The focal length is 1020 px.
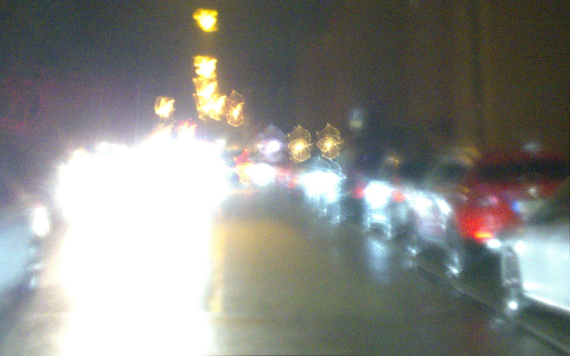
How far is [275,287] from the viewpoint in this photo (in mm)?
12043

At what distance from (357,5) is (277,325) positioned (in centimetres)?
7163

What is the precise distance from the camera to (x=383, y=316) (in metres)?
10.1

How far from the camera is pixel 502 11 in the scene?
138 ft

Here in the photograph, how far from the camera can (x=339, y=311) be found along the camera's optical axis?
1023cm

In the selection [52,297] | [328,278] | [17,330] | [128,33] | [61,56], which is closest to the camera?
[17,330]

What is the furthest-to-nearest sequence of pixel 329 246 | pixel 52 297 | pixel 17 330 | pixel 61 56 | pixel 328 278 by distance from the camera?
pixel 61 56, pixel 329 246, pixel 328 278, pixel 52 297, pixel 17 330

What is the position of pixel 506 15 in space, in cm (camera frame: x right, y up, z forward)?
(919, 652, 4192)

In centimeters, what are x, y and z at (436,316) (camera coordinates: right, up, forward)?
(149, -137, 986)

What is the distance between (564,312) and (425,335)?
1207 mm

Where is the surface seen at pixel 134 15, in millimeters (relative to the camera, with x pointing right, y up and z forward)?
(-8050, 8556, 54986)

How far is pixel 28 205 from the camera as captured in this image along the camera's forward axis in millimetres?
10624

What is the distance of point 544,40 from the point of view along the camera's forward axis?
1650 inches

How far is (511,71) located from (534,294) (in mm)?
33640

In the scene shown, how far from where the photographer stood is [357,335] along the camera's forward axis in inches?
353

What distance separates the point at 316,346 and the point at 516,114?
3515 cm

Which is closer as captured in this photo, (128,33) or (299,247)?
(299,247)

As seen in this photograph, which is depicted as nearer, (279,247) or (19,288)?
(19,288)

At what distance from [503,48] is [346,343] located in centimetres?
3521

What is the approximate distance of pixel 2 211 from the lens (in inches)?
369

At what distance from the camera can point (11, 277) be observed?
955 cm

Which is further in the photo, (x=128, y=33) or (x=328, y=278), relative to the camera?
(x=128, y=33)

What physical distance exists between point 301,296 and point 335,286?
127cm
